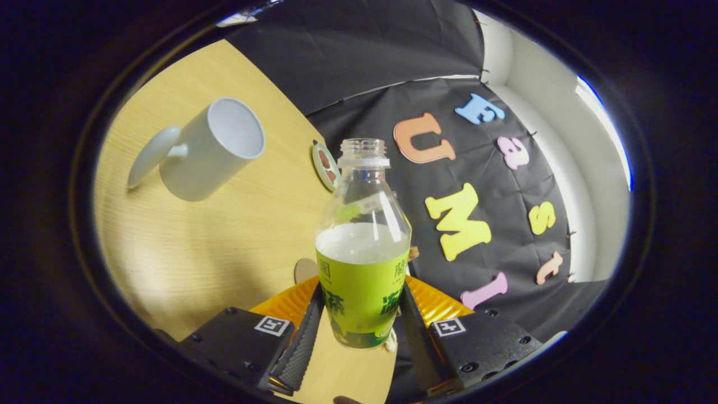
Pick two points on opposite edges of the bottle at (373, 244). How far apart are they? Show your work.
Physical span ≈ 5.3 cm
Endpoints: (315, 239), (409, 247)
Span in pixels = √((409 − 315)² + (247 − 239)²) = 94 px
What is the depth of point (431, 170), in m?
0.79
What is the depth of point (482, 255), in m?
0.69
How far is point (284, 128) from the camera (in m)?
0.48
